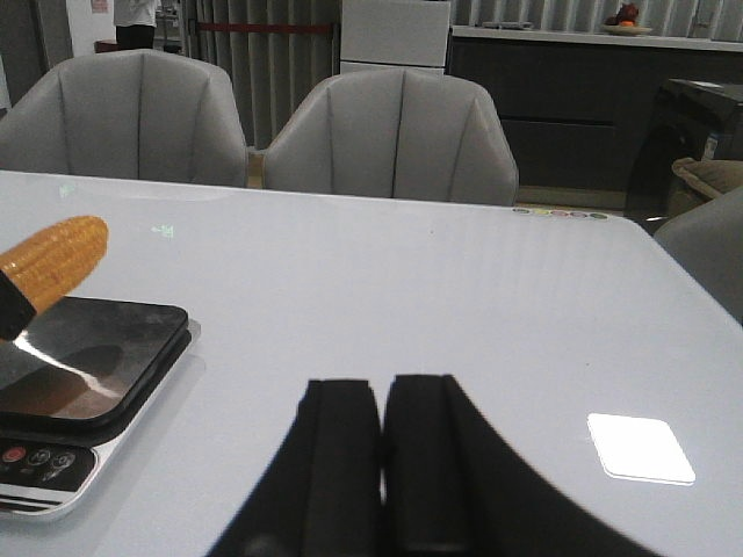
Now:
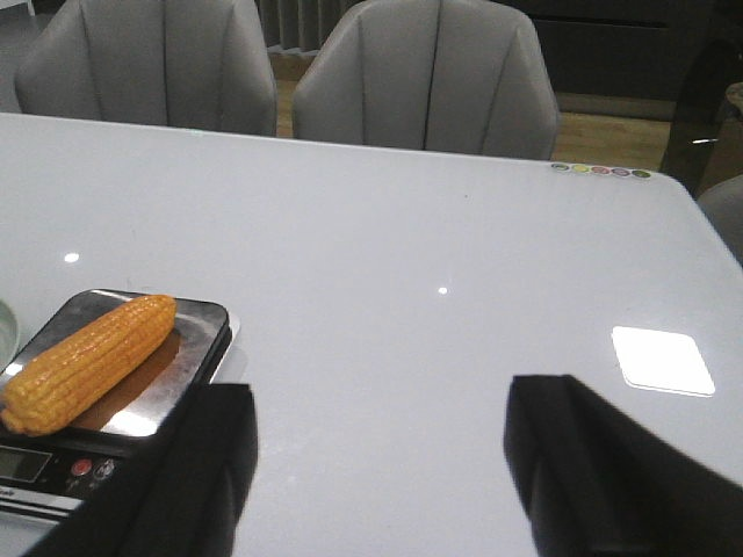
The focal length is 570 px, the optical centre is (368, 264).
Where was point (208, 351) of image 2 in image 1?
[163, 346]
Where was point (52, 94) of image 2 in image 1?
[24, 159]
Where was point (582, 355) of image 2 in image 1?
[553, 358]
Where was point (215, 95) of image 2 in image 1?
[187, 161]
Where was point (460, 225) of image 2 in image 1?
[427, 255]
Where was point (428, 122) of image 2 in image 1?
[395, 184]
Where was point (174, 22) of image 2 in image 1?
[150, 95]
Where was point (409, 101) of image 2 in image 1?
[376, 166]
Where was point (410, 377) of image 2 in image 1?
[378, 378]
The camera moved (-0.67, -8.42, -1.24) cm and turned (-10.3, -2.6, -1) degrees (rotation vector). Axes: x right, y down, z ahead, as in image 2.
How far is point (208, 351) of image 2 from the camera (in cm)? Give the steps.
In image 1: (163, 346)
Lens distortion: small
With the camera's turn undone = (163, 346) rotated by (10.3, 2.6, 1) degrees = (193, 239)
Shift in y = 239 - 351 = -112 px
Pixels from centre = 239 - 264 = -25 px
Depth = (focal length * move down - pixels from centre * move ahead) / shift = (570 * (-8.42) - (-25) * (-1.24)) / (-112) = (-4799.4 - 31) / (-112) = -4830.4 / (-112) = 43.1 cm
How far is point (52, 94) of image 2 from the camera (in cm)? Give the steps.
In image 1: (24, 159)
Lens distortion: small
With the camera's turn undone = (24, 159) rotated by (10.3, 2.6, 1) degrees = (45, 46)
Shift in y = 46 - 94 = -48 px
Pixels from centre = 46 - 264 = -218 px
Depth = (focal length * move down - pixels from centre * move ahead) / shift = (570 * (-8.42) - (-218) * (-1.24)) / (-48) = (-4799.4 - 270.32) / (-48) = -5069.72 / (-48) = 105.6 cm
